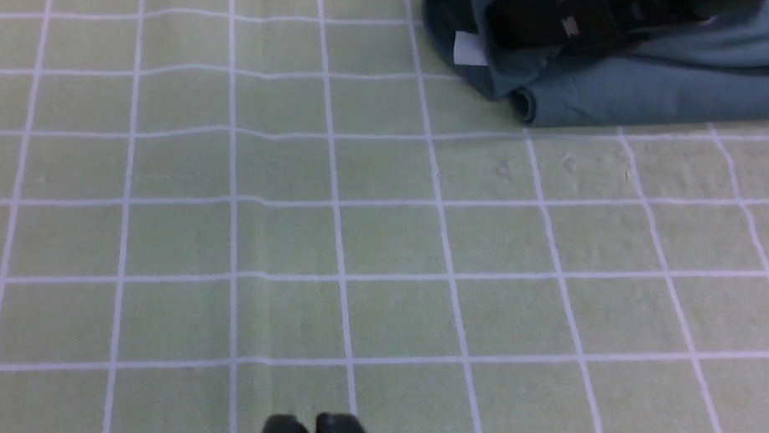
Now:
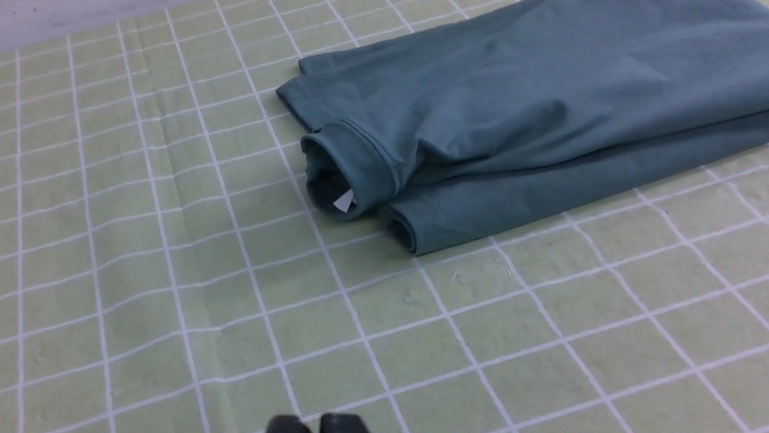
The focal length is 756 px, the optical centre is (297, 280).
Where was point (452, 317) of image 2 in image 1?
[547, 208]
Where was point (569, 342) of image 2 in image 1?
[672, 278]
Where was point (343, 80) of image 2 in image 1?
out of view
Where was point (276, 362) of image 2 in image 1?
[330, 200]
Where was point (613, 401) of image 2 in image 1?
[701, 361]
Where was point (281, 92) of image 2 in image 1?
out of view
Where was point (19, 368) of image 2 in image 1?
[29, 112]
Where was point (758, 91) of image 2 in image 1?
out of view
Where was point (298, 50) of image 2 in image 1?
out of view
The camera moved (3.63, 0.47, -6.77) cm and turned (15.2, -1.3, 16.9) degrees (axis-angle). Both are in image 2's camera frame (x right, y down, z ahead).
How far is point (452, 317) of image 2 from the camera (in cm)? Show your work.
Match in image 1: (547, 208)
Lens distortion: small
Without the rotation = (547, 208) rotated by (-15.2, 1.3, -16.9) degrees = (563, 334)
Disparity in x = 563 − 452 = 111 px
Pixels from centre = 563 − 297 = 266 px
Depth = (focal length × move right − pixels from centre × move ahead) / disparity = (756 × 3.63 − 266 × (-6.77)) / 111 = (2744.28 − (-1800.82)) / 111 = 4545.1 / 111 = 40.9 cm
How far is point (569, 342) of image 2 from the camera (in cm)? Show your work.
Match in image 1: (672, 278)
Lens distortion: small
Without the rotation = (672, 278) rotated by (-15.2, 1.3, -16.9) degrees = (712, 364)
Disparity in x = 712 − 569 = 143 px
Pixels from centre = 712 − 297 = 415 px
Depth = (focal length × move right − pixels from centre × move ahead) / disparity = (756 × 3.63 − 415 × (-6.77)) / 143 = (2744.28 − (-2809.55)) / 143 = 5553.83 / 143 = 38.8 cm
